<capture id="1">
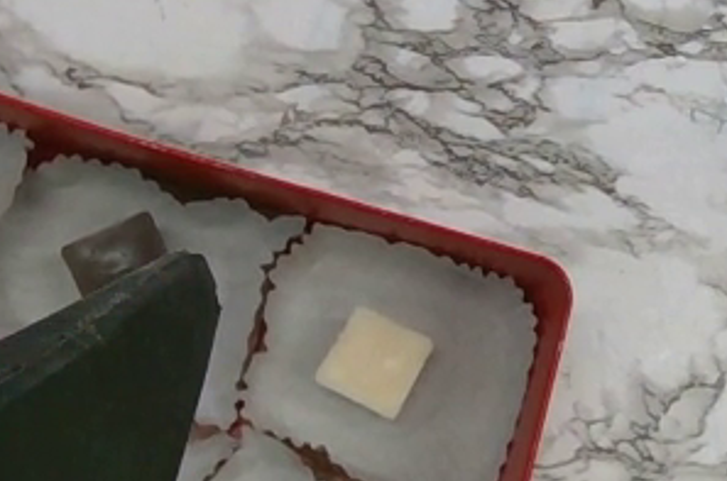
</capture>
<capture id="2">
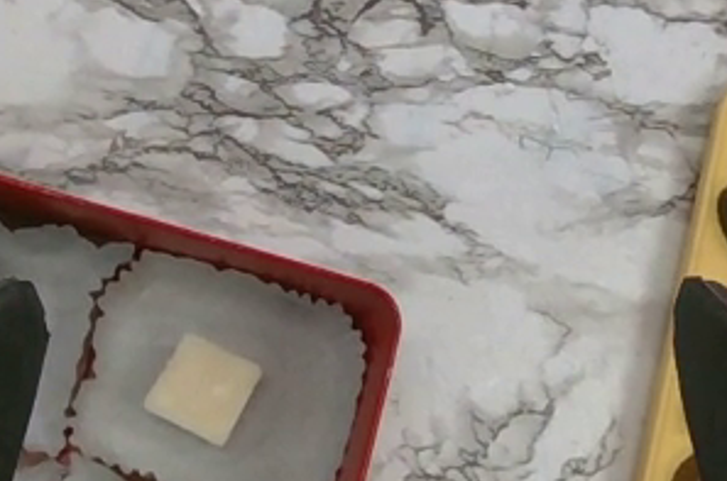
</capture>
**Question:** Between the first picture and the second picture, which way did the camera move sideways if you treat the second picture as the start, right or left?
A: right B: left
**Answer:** B

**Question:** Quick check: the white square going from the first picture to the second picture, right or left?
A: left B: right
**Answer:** A

